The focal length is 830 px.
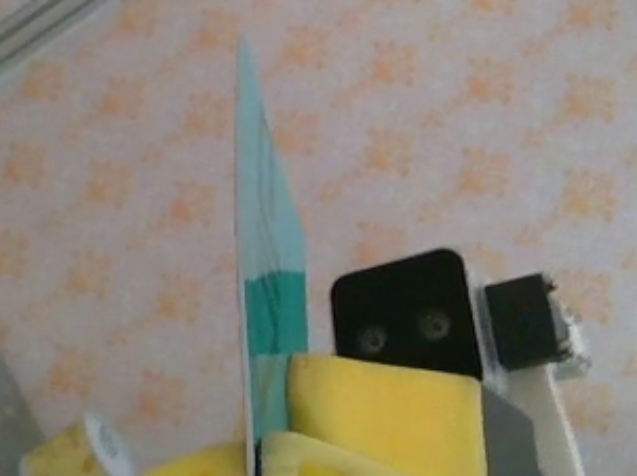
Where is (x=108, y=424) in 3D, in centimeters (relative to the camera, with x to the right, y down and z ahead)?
(-17.6, 15.6, 69.9)

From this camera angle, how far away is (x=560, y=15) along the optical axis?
81.8cm

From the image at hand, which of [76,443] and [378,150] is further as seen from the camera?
[378,150]

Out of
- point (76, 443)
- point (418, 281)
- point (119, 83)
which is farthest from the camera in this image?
point (119, 83)

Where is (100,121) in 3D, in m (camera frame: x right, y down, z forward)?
(-0.228, -0.122, 0.847)

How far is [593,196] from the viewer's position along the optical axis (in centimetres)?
77.9

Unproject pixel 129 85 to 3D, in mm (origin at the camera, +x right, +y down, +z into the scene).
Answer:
(-198, -161, 851)

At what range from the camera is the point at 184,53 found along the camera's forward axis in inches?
33.57

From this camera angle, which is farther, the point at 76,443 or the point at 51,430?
the point at 51,430

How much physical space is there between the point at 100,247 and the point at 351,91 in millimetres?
294

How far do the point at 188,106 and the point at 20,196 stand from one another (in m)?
0.20

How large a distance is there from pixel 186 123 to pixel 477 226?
12.02 inches

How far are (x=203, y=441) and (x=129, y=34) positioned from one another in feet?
1.39

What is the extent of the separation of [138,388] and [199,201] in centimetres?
18.8

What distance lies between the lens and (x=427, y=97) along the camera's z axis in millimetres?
816

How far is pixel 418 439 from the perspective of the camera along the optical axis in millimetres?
134

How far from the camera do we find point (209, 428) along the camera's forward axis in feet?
2.51

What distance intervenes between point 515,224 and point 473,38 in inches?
7.54

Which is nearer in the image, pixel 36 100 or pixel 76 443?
pixel 76 443

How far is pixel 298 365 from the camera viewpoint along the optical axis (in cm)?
13.5

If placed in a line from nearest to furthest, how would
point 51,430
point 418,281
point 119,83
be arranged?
point 418,281 < point 51,430 < point 119,83

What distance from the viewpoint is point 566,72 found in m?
0.81

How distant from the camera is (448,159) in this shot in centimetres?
80.1
